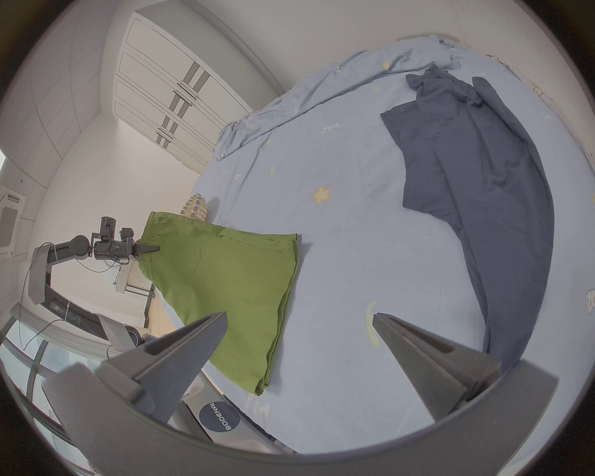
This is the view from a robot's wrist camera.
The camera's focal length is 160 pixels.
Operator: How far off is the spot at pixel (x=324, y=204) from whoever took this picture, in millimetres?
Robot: 286 millimeters
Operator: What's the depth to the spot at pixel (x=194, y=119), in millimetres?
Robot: 1222 millimeters
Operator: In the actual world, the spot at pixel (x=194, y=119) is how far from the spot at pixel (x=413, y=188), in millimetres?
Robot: 1960 millimeters
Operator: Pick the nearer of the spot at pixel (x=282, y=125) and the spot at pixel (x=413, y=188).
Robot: the spot at pixel (x=413, y=188)
